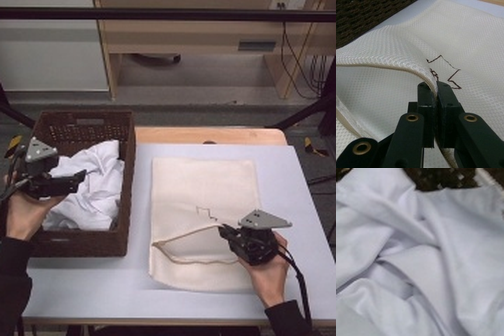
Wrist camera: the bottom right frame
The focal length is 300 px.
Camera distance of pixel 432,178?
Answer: 34.8 centimetres.
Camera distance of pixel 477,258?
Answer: 25.3 centimetres.
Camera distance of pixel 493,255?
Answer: 25.5 centimetres.
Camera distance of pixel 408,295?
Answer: 26.0 centimetres.
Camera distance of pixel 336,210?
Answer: 27.8 centimetres.
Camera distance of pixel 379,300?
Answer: 24.2 centimetres.
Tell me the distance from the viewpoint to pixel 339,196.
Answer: 28.0 centimetres.
